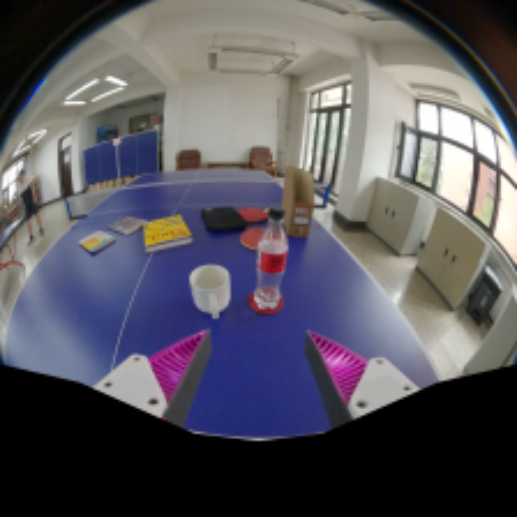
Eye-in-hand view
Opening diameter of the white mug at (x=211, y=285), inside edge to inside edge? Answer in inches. 3
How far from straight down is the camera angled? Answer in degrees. 57
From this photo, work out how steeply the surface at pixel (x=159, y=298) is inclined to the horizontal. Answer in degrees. 0
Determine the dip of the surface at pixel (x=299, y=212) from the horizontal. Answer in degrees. 88
